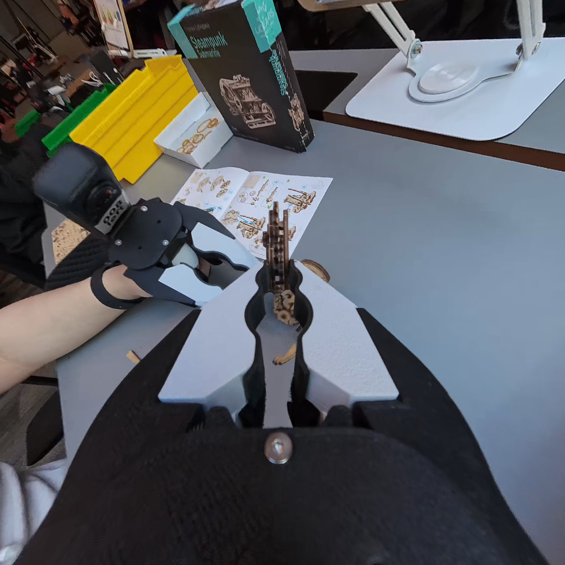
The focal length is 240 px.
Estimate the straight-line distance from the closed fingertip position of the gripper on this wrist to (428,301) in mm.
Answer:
147

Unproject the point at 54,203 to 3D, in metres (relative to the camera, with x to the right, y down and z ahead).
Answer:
(-0.139, -0.048, 0.144)

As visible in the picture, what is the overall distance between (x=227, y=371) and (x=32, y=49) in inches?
214.77

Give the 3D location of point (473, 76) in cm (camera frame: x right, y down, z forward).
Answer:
(23.3, -25.3, 29.0)

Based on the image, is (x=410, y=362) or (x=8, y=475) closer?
(x=410, y=362)

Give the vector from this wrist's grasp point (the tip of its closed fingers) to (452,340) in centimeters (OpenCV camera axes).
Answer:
(13.9, 6.0, 3.9)

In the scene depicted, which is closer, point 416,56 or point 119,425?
point 119,425

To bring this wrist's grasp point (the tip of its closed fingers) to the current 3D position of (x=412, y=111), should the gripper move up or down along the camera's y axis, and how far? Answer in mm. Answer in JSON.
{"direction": "up", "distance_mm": 211}

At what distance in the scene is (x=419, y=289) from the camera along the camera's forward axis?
219mm

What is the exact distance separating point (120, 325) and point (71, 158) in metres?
0.282

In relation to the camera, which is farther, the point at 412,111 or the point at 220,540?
the point at 412,111

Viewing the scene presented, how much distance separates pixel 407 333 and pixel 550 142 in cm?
23.5

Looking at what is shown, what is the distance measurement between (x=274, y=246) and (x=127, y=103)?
2.542ft

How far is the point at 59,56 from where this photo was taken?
306.2 centimetres

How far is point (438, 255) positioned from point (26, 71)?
4.867 meters

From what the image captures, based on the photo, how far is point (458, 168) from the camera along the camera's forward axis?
256 mm

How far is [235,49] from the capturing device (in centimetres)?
28.3

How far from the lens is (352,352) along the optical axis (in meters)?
0.077

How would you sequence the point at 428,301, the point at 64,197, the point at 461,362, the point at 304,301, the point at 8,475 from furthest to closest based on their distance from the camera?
the point at 8,475 → the point at 428,301 → the point at 461,362 → the point at 64,197 → the point at 304,301

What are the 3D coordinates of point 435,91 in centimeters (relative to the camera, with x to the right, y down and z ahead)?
(19.5, -24.4, 30.3)

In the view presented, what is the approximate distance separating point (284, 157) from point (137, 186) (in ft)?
1.237

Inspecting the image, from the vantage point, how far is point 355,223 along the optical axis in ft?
0.906

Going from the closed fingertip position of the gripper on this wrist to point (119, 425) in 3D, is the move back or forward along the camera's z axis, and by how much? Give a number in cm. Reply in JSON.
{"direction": "back", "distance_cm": 9.5}

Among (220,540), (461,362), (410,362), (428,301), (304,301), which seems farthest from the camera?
(428,301)

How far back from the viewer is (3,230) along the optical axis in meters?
0.947

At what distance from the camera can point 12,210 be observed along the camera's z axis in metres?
0.920

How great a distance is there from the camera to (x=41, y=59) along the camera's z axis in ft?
10.615
